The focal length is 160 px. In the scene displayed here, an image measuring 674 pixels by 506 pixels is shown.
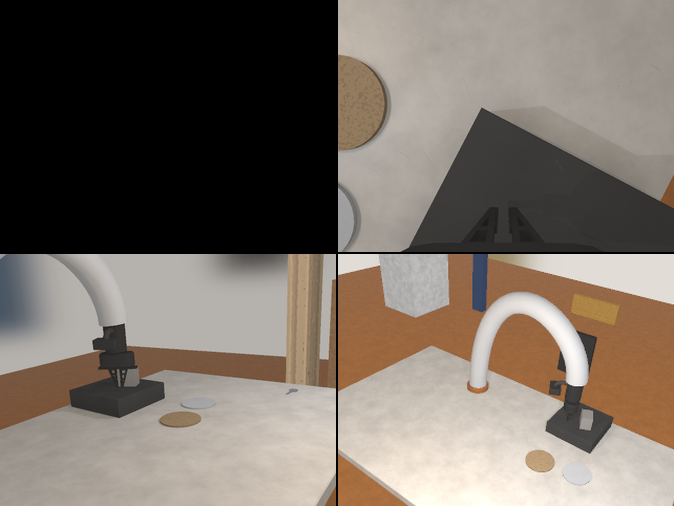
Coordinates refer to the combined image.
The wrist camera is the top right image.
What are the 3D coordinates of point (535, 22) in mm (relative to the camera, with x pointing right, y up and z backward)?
(29, 105, -164)

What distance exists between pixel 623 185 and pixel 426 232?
15.1 cm

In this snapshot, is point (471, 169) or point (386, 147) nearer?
point (471, 169)

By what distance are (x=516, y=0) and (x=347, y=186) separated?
0.257 m

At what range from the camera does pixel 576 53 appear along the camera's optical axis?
16.5 cm

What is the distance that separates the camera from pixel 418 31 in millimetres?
163

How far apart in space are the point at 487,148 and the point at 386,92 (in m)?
0.128

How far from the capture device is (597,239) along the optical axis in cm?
12.2

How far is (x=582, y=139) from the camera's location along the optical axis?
6.56 inches

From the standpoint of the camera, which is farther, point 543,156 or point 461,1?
point 461,1

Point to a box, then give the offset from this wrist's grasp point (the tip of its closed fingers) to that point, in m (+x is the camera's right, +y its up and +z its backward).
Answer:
(542, 195), offset (0.029, 0.006, -0.009)

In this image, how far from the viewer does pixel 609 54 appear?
16.5 cm

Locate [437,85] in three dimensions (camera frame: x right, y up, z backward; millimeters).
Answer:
(-69, 41, -165)

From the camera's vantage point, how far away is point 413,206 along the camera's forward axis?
0.168 meters

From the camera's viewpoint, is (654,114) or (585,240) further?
(654,114)

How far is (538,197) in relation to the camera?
0.396ft

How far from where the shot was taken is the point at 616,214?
121 millimetres

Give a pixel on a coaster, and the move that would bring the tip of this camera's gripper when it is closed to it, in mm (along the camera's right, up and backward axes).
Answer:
(358,103), offset (-144, 80, -49)

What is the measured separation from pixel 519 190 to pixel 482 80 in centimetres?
11.0
